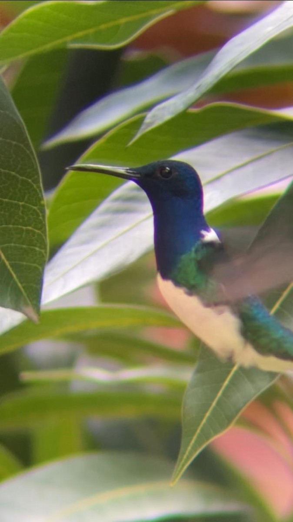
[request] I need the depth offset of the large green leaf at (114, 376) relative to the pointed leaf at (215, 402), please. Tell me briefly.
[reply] 5.0 inches more distance.
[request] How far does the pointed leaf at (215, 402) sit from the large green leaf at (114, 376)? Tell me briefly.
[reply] About 5.1 inches, straight-line.
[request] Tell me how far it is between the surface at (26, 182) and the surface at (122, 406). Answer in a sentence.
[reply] The distance is about 8.6 inches.
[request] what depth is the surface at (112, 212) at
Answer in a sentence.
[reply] That's 9.6 inches.
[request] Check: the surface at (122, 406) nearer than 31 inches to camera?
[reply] Yes
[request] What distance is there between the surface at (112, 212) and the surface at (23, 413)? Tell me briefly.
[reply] Just about 6.5 inches.
